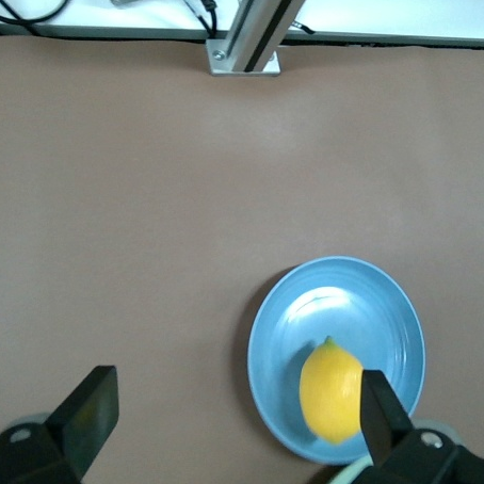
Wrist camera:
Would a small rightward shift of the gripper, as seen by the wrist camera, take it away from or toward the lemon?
toward
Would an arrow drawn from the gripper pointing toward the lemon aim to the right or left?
right
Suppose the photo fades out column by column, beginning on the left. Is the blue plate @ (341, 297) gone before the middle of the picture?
no
